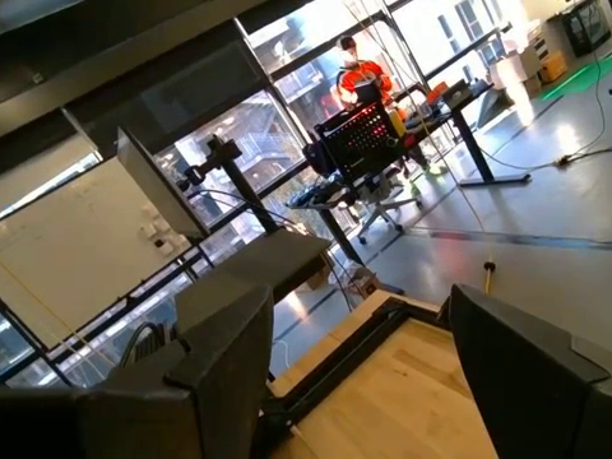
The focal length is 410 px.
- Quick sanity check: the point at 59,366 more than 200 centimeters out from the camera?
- yes
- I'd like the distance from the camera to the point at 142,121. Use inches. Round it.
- 132 inches
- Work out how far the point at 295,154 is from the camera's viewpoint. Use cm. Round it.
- 374 centimeters
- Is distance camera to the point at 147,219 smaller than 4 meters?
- yes
